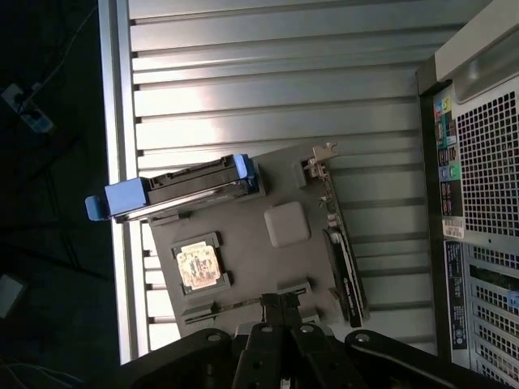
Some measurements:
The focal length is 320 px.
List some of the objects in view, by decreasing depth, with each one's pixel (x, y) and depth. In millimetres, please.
1. white power socket: [38, 121]; 1200 mm
2. gray computer motherboard tray: [252, 266]; 363 mm

